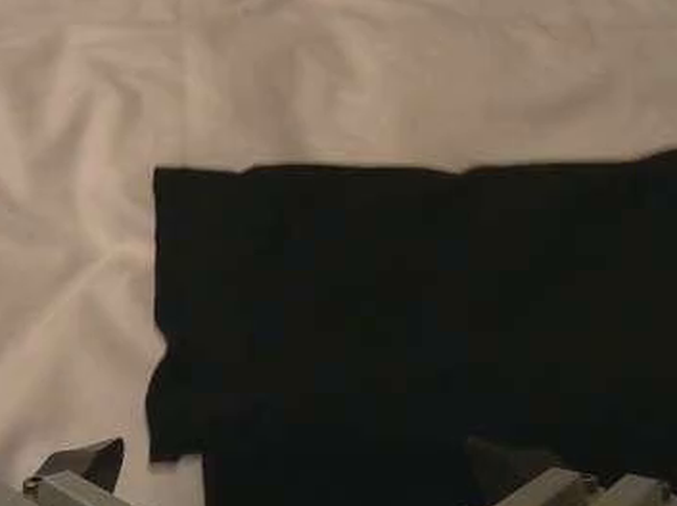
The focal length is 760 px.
Distance from the clothes at (501, 349) to the surface at (493, 215)? -> 7.2 centimeters
Depth of the surface at (131, 16) from the viewer? -> 45.9 centimeters
How far is the clothes at (501, 349) from me, looking through this camera? -> 31.4 centimeters
How far away from the viewer does the surface at (100, 137) sit? -> 37.2 centimeters
which one closer to camera, the surface at (70, 192) or the surface at (547, 23)? -> The surface at (70, 192)
From where the camera sits, does the surface at (493, 215) lie nearer than the surface at (560, 388)? Yes or no? -> No
